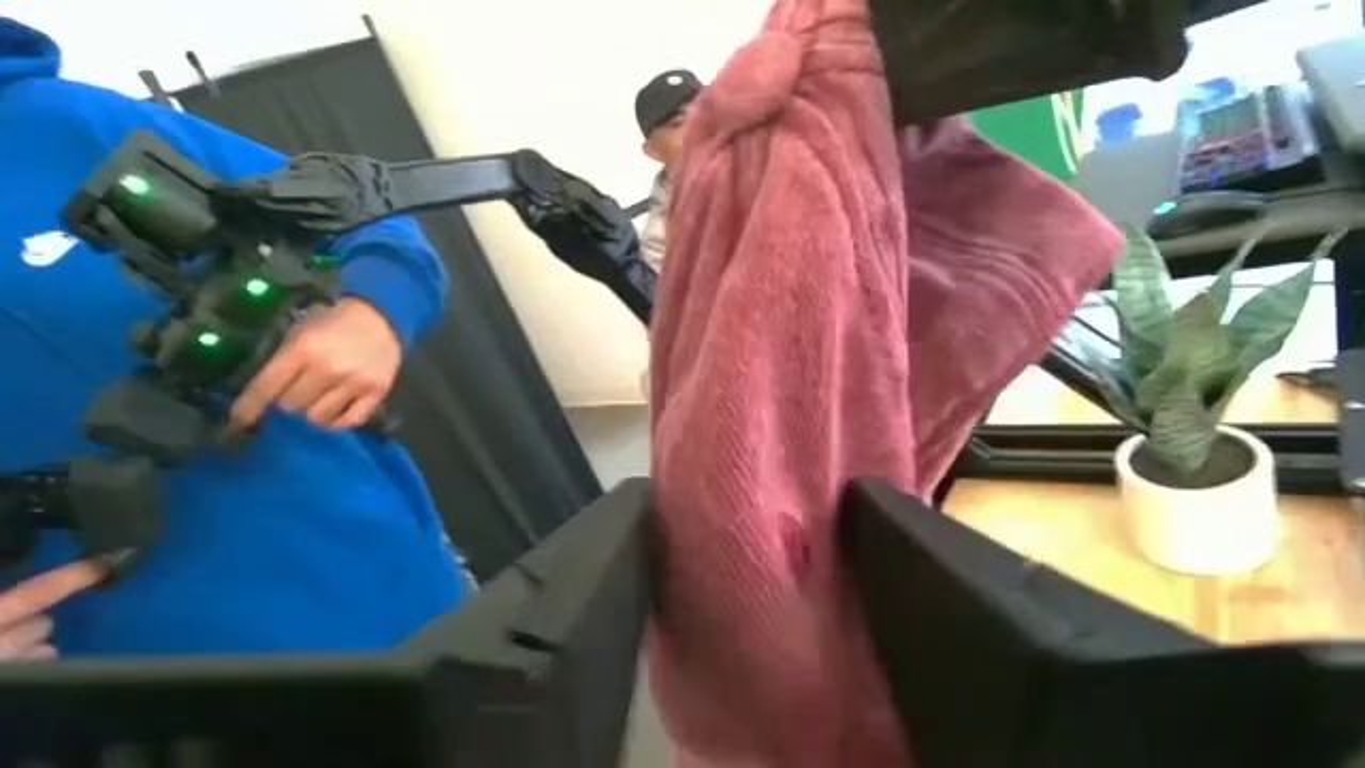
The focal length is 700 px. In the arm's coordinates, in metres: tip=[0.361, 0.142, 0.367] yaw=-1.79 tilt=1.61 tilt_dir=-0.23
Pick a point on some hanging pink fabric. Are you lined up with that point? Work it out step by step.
Hanging pink fabric: pixel (779, 406)
Going straight down, the gripper lands at: (760, 502)
Error right in the picture: about 0.008 m
Error up in the picture: about 0.000 m
Picture right, in the arm's axes = (cos(yaw), sin(yaw)) = (cos(-1.79), sin(-1.79)) = (-0.217, -0.976)
Picture up, in the arm's axes = (-sin(yaw), cos(yaw)) = (0.976, -0.217)
Move = error right * picture right + error up * picture up = 0.008 * (-0.217, -0.976) + 0.000 * (0.976, -0.217) = (-0.002, -0.008) m
Goal = tip + move = (0.361, 0.142) + (-0.002, -0.008) = (0.359, 0.134) m
Length of the move = sqrt((-0.002)^2 + (-0.008)^2) = 0.008 m
Lined up (within 0.02 m)? 0.008 < 0.02, so yes
